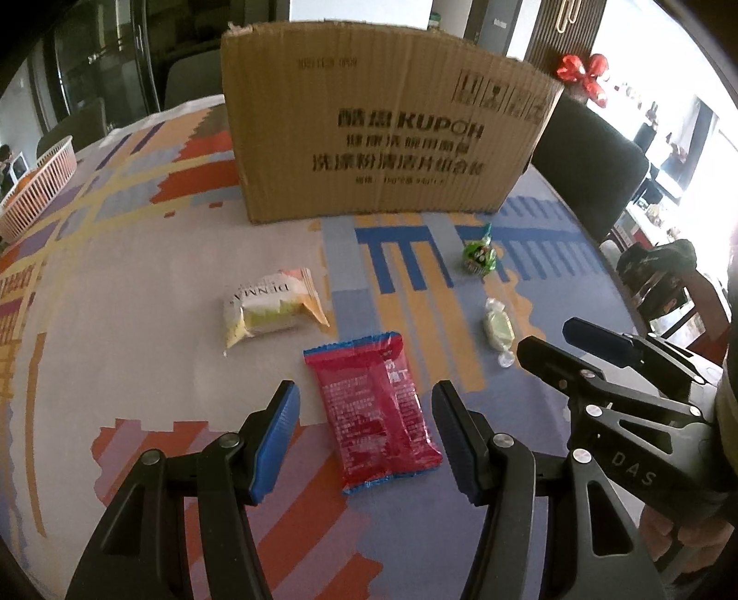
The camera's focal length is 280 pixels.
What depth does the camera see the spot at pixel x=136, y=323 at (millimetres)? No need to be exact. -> ~155 millimeters
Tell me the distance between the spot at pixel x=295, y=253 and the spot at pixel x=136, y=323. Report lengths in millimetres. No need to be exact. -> ~131 millimeters
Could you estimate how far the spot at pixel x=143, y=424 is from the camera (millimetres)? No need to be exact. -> ~123 millimeters
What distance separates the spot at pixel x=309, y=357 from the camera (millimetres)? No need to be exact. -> ~152 millimeters
